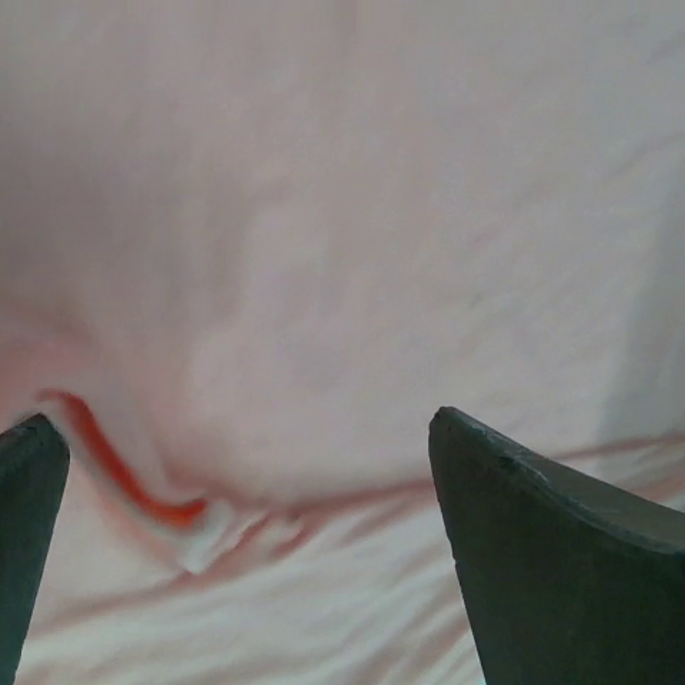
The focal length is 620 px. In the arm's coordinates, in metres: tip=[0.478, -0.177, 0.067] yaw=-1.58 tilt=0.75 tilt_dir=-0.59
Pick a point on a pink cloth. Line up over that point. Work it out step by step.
Pink cloth: at (287, 214)
Spot straight below the gripper: (172, 365)
Offset right in the picture ≈ 0.042 m
Offset up in the picture ≈ 0.045 m
Picture right, in the arm's axes = (cos(yaw), sin(yaw)) = (cos(-1.58), sin(-1.58)) = (-0.009, -1.000)
Picture up, in the arm's axes = (-sin(yaw), cos(yaw)) = (1.000, -0.009)
Move = offset right * picture right + offset up * picture up = 0.042 * (-0.009, -1.000) + 0.045 * (1.000, -0.009) = (0.045, -0.042) m
Target = tip + move = (0.478, -0.177) + (0.045, -0.042) = (0.523, -0.219) m
Length of the move = sqrt(0.045^2 + (-0.042)^2) = 0.062 m
Lined up to begin with (within 0.02 m)? 0.062 >= 0.02, so no
